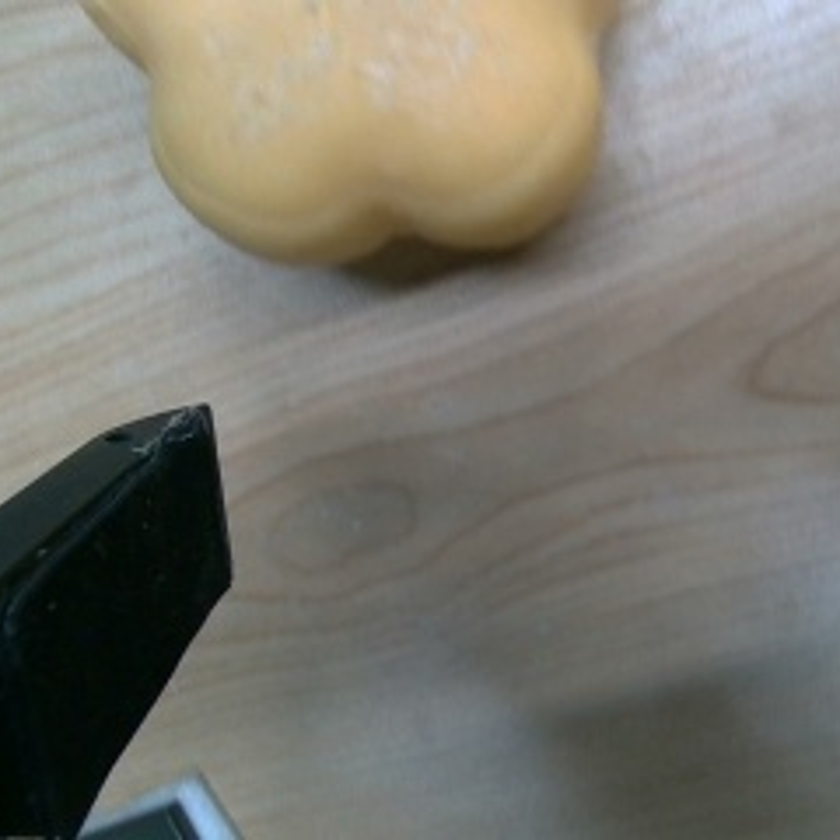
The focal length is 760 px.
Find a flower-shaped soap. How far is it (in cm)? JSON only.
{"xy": [369, 120], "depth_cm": 7.6}
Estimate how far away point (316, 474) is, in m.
0.12
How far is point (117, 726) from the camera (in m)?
0.07
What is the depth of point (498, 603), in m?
0.12
